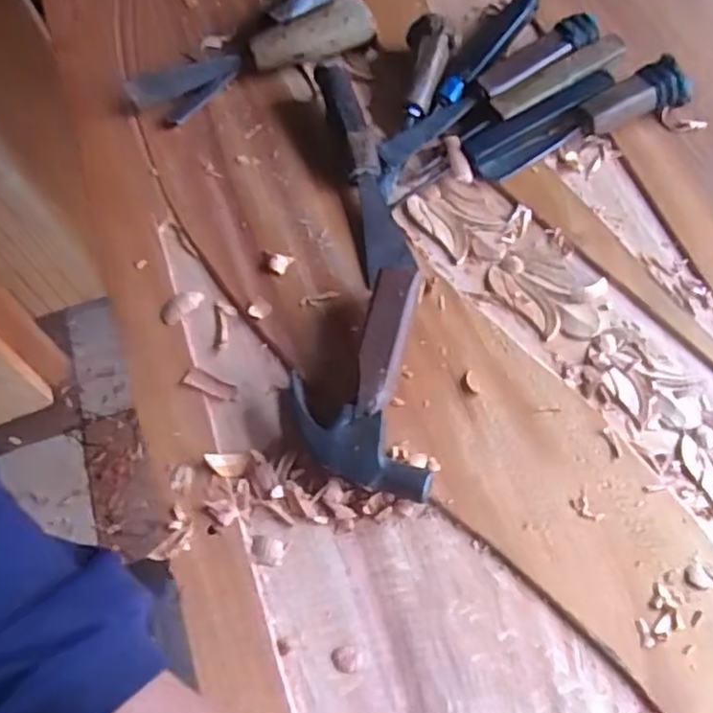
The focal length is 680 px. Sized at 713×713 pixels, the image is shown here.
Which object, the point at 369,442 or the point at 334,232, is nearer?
the point at 369,442

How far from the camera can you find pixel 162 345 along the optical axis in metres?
0.494

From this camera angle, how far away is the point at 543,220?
0.506 meters

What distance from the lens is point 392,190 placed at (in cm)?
53.1

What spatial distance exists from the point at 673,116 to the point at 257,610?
48.8 cm

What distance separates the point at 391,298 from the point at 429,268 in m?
0.070

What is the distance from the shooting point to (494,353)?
468mm

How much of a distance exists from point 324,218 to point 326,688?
1.044ft

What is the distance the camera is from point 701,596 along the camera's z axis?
385 mm

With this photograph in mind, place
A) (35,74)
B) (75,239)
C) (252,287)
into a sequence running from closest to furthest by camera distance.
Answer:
(252,287), (35,74), (75,239)

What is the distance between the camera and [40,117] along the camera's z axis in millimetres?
1161

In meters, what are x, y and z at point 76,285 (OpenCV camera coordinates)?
(-0.550, -0.145, 1.463)

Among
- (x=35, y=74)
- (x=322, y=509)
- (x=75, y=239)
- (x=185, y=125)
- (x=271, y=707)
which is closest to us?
(x=271, y=707)

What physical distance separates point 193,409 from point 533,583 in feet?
0.800

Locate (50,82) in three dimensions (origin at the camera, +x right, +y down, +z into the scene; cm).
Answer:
(-45.3, -41.5, 110.0)

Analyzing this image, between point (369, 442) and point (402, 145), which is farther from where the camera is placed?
point (402, 145)

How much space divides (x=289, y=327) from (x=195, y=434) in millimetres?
96

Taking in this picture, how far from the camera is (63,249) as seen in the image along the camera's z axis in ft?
4.471

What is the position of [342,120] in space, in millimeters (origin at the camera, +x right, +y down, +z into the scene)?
(-9, -181, 524)

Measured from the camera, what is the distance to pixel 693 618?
1.249 ft

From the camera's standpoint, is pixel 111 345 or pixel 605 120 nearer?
pixel 605 120

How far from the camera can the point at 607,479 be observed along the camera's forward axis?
0.421 meters

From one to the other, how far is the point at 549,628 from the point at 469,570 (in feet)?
0.189
